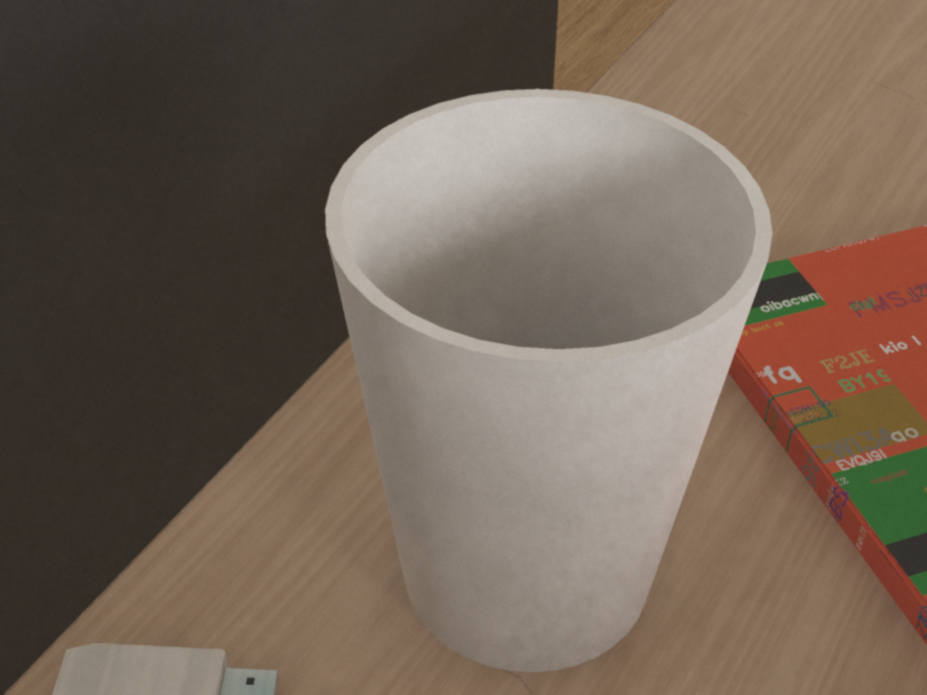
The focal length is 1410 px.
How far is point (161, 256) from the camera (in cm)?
51.6
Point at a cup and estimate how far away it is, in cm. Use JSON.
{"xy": [531, 436], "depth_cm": 25.3}
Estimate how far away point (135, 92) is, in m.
0.470
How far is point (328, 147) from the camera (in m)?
0.593
